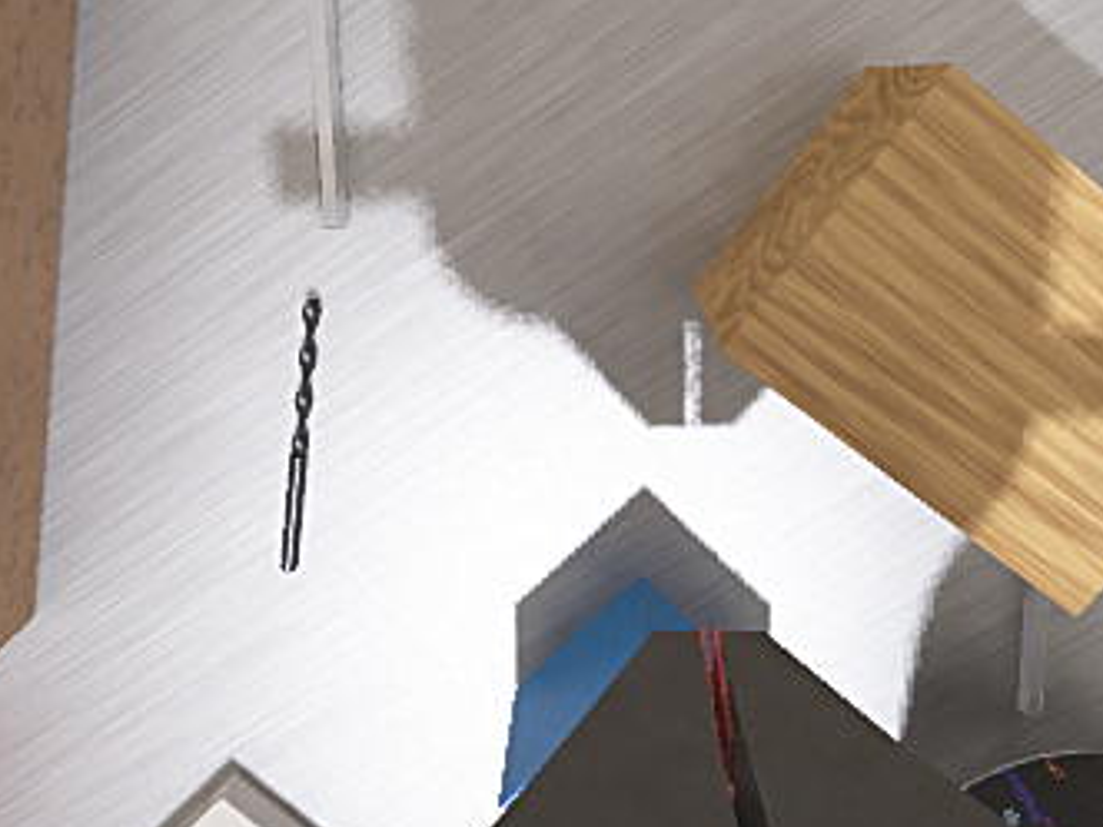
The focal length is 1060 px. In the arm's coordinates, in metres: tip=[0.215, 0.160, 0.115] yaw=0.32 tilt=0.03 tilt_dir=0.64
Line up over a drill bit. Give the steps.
Drill bit: at (300, 443)
Going straight down, the gripper lands at: (685, 531)
Error right in the image ≈ -0.065 m
Error up in the image ≈ 0.017 m
Image right, in the arm's axes = (cos(yaw), sin(yaw)) = (cos(0.32), sin(0.32)) = (0.949, 0.315)
Image up, in the arm's axes = (-sin(yaw), cos(yaw)) = (-0.315, 0.949)
Move = error right × image right + error up × image up = -0.065 × (0.949, 0.315) + 0.017 × (-0.315, 0.949) = (-0.067, -0.004) m
New position = tip + move = (0.215, 0.160) + (-0.067, -0.004) = (0.148, 0.156) m
Length of the move = √((-0.067)² + (-0.004)²) = 0.067 m
Already lined up (within 0.02 m)? 0.067 ≥ 0.02, so no
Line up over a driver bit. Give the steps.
Driver bit: at (1034, 649)
Going straight down, the gripper lands at: (685, 531)
Error right in the image ≈ 0.063 m
Error up in the image ≈ -0.022 m
Image right, in the arm's axes = (cos(yaw), sin(yaw)) = (cos(0.32), sin(0.32)) = (0.949, 0.315)
Image up, in the arm's axes = (-sin(yaw), cos(yaw)) = (-0.315, 0.949)
Move = error right × image right + error up × image up = 0.063 × (0.949, 0.315) + (-0.022) × (-0.315, 0.949) = (0.067, -0.001) m
New position = tip + move = (0.215, 0.160) + (0.067, -0.001) = (0.282, 0.159) m
Length of the move = √(0.067² + (-0.001)²) = 0.067 m
Already lined up (within 0.02 m)? 0.067 ≥ 0.02, so no
